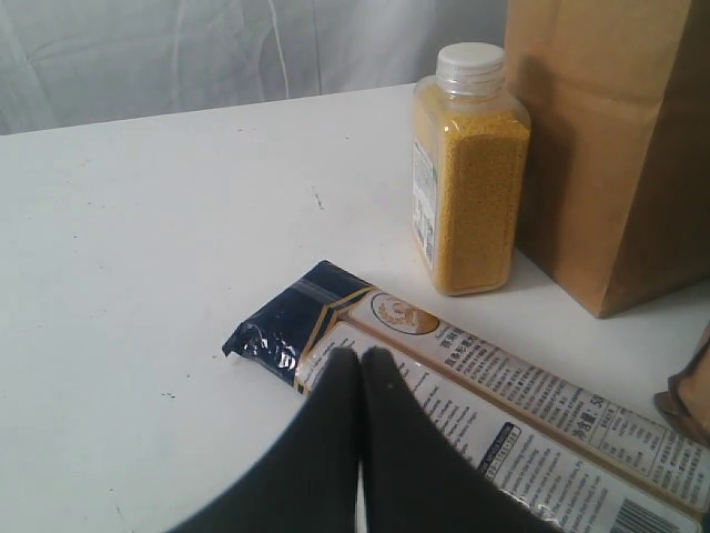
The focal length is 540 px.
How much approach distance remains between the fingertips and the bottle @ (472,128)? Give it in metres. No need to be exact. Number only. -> 0.20
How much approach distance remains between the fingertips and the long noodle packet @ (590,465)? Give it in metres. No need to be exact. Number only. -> 0.09
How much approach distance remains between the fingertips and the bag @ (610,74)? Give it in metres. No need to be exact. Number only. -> 0.19
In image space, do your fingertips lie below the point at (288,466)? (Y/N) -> N
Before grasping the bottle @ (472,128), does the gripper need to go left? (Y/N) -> N
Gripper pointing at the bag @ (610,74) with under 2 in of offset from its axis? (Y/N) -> N
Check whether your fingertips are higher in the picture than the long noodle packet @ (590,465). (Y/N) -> Y
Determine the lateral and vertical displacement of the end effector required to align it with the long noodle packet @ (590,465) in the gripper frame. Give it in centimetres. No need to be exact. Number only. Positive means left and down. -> [-10, 10]
